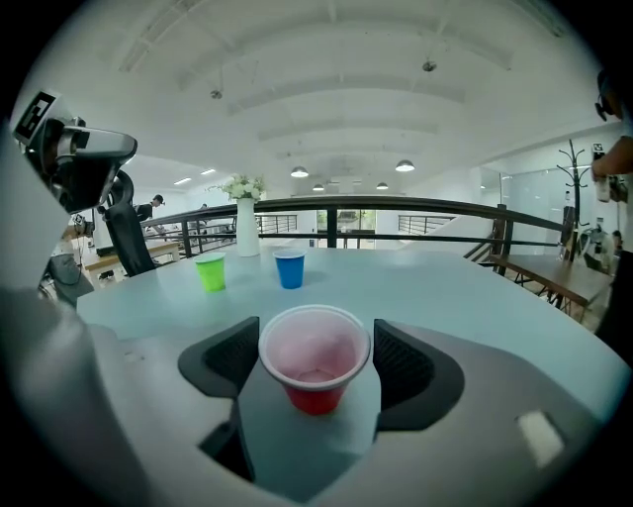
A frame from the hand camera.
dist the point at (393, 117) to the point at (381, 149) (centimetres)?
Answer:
Looks like 140.6 cm.
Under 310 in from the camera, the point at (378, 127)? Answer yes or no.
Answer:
Yes.
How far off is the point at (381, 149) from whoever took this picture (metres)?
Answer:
About 4.237 m.
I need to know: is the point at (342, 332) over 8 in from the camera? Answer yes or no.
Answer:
No.
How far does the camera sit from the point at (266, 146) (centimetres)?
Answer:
Around 426.3 cm.
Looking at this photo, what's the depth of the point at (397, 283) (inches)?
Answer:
13.6 in or so.
